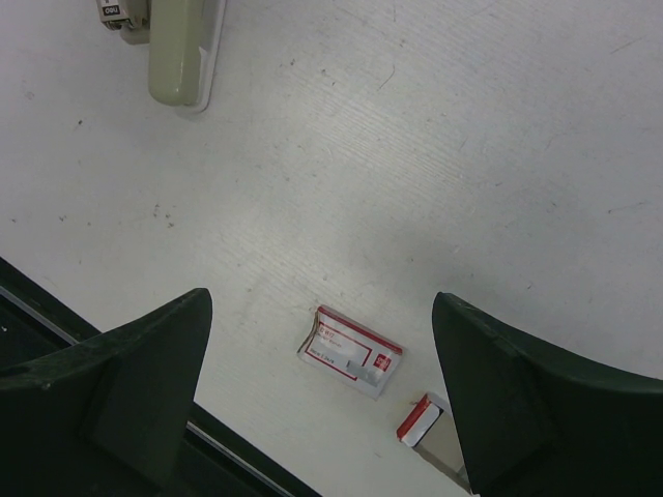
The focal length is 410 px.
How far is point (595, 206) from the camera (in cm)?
26.1
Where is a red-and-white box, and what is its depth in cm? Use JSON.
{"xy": [342, 347], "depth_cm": 29.0}
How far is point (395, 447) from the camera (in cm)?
30.1
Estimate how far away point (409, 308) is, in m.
0.289
